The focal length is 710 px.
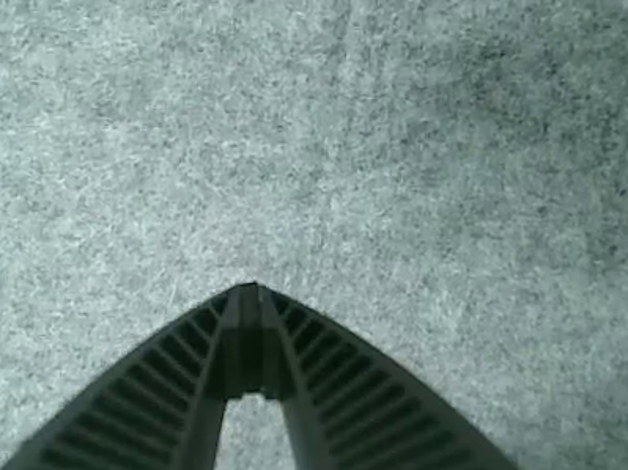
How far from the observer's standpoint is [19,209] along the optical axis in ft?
0.71

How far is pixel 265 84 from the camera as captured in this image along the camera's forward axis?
20.3 centimetres

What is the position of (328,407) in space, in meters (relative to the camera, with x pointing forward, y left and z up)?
(0.097, -0.002, -0.023)

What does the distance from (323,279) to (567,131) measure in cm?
8.2

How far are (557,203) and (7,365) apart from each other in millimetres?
176

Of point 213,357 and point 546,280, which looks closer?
point 213,357

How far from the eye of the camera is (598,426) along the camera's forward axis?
0.708 ft

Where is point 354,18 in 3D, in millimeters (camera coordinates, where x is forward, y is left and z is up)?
(198, -12, 62)

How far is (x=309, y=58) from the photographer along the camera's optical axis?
0.659 feet

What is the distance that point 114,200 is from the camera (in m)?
0.21

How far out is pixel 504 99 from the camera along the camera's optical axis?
0.20 m

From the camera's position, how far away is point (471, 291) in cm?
21.0

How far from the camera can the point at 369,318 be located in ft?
0.70

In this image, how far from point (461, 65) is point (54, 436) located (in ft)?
0.49

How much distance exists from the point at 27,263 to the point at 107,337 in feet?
0.11

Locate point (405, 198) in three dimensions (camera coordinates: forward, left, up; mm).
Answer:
(207, -27, 11)

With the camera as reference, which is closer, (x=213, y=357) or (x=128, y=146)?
(x=213, y=357)

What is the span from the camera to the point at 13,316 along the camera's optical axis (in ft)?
0.74

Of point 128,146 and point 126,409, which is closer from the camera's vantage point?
point 126,409

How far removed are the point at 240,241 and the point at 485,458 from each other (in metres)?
0.14

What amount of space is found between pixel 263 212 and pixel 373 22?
0.209 ft
